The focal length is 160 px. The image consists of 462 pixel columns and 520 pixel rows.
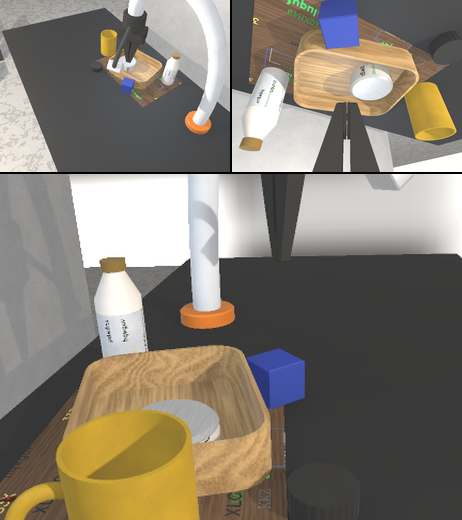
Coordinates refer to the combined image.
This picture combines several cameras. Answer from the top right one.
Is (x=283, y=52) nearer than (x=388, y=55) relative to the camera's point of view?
No

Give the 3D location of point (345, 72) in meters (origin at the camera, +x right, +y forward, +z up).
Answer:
(-0.003, 0.325, 0.028)

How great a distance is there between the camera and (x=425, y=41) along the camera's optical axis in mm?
272

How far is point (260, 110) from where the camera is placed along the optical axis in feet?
0.85

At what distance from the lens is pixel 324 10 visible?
19.7 centimetres

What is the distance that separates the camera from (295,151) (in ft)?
2.21

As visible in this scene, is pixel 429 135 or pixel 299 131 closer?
pixel 429 135

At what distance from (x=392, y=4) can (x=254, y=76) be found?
30.1 cm

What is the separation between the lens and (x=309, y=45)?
0.746ft

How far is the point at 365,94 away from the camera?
0.33 m

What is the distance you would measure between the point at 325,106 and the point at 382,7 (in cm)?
23.4

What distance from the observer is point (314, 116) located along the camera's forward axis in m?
0.82

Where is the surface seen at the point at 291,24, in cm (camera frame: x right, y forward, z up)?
(-8.4, 24.3, 9.4)

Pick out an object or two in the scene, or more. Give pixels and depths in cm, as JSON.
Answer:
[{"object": "tray", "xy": [337, 71], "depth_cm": 32.3}, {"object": "cap", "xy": [446, 48], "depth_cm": 25.3}, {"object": "bottle", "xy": [263, 107], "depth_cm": 26.4}, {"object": "block", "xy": [339, 23], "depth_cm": 19.1}, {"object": "mug", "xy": [428, 113], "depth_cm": 31.5}, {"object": "can", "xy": [371, 82], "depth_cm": 29.5}]

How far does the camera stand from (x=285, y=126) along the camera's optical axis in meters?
0.70

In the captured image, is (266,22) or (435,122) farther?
(435,122)

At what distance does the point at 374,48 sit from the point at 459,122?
477 millimetres

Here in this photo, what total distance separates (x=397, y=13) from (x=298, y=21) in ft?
0.48
